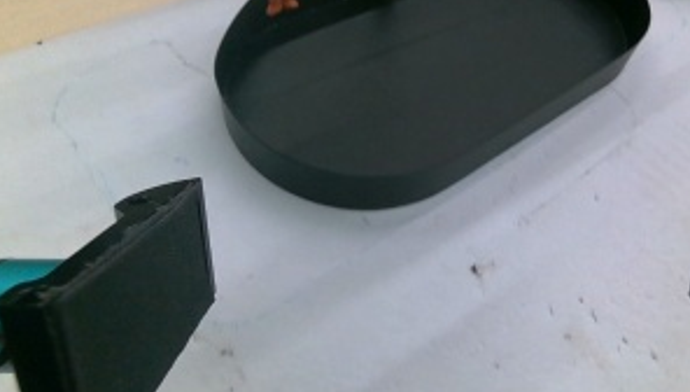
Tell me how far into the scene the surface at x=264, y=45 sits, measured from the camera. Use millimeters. 301 millimeters
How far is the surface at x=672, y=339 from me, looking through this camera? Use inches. 9 inches
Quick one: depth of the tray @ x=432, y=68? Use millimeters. 305 millimeters
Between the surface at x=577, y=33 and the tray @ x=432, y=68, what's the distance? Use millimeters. 119 millimeters
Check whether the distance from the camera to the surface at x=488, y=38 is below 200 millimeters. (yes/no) no
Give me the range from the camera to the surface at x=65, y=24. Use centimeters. 33 centimeters
